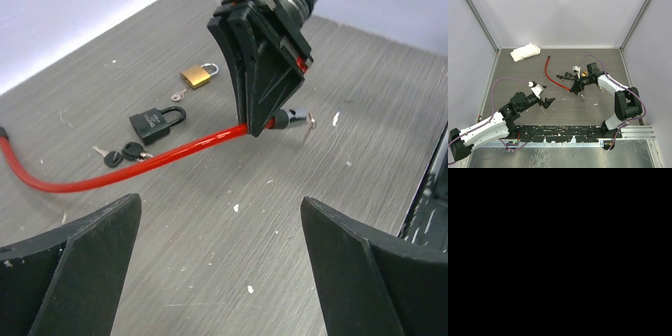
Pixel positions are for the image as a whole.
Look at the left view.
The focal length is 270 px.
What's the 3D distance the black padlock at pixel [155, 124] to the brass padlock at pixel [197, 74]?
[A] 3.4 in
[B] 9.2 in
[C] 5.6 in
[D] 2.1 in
C
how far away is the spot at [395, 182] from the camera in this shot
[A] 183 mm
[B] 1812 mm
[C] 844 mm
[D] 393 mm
D
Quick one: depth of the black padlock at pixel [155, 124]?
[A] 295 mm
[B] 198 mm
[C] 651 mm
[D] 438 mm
D
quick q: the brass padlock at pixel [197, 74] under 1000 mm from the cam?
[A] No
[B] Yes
B
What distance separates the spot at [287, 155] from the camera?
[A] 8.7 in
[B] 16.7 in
B
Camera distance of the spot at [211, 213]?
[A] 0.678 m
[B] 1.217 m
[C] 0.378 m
C
